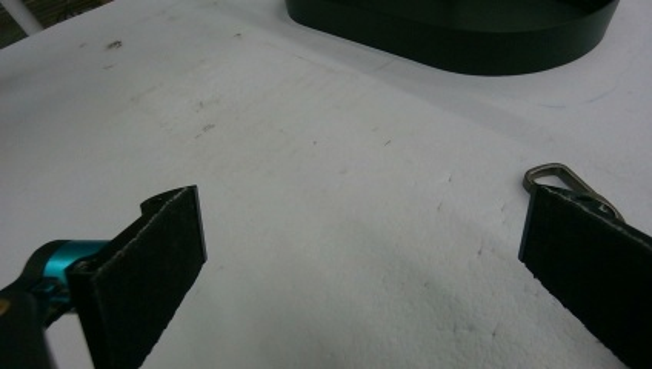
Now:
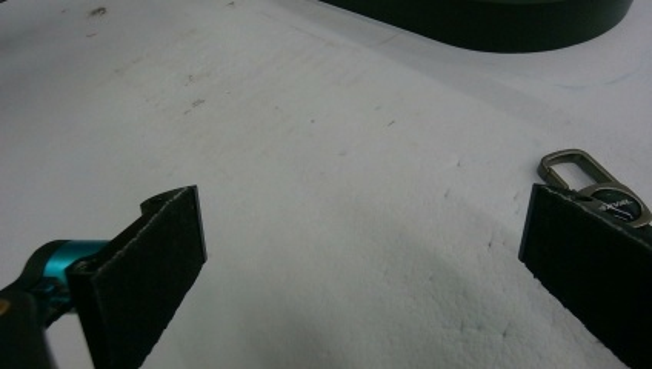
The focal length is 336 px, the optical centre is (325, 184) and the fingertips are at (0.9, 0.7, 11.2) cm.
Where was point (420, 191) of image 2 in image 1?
[415, 204]
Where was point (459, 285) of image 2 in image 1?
[451, 290]
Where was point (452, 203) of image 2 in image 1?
[445, 215]
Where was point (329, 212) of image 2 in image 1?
[331, 226]
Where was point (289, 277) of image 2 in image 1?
[295, 285]
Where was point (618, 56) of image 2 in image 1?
[596, 77]
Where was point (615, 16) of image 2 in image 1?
[592, 40]
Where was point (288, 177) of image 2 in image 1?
[292, 194]
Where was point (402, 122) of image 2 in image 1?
[397, 141]
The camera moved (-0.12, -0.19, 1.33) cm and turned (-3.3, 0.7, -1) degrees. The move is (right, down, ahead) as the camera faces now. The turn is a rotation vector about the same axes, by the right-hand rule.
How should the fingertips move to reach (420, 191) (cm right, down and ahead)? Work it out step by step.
Match in image 1: (415, 204)
Lens distortion: small
Corrected for the turn = (415, 204) rotated by (3.3, -0.7, 1) degrees = (410, 186)
Shift in x = 410 − 420 = -10 px
Pixels from centre = 410 − 325 = 85 px
Depth = (focal length × move right − pixels from centre × move ahead) / shift = (336 × (-0.12) − 85 × 1.33) / (-10) = (-40.32 − 113.05) / (-10) = -153.37 / (-10) = 15.3 cm
Right of the camera = (x − centre x) × depth / focal length = (420 − 325) × 15.3 / 336 = 4.3 cm
Down from the camera = (y − centre y) × depth / focal length = (191 − 184) × 15.3 / 336 = 0.3 cm
From the fingertips = (right, down, depth) − fingertips = (4.3, 0.3, 15.3) − (0.9, 0.7, 11.2) = (3.4, -0.4, 4.1) cm
Is that point where the fingertips would close? no
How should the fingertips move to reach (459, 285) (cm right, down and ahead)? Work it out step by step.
Match in image 1: (451, 290)
Lens distortion: small
Corrected for the turn = (451, 290) rotated by (3.3, -0.7, 1) degrees = (443, 271)
Shift in x = 443 − 459 = -16 px
Pixels from centre = 443 − 325 = 118 px
Depth = (focal length × move right − pixels from centre × move ahead) / shift = (336 × (-0.12) − 118 × 1.33) / (-16) = (-40.32 − 156.94) / (-16) = -197.26 / (-16) = 12.3 cm
Right of the camera = (x − centre x) × depth / focal length = (459 − 325) × 12.3 / 336 = 4.9 cm
Down from the camera = (y − centre y) × depth / focal length = (285 − 184) × 12.3 / 336 = 3.7 cm
From the fingertips = (right, down, depth) − fingertips = (4.9, 3.7, 12.3) − (0.9, 0.7, 11.2) = (4.0, 3.0, 1.1) cm
Is that point where the fingertips would close? no
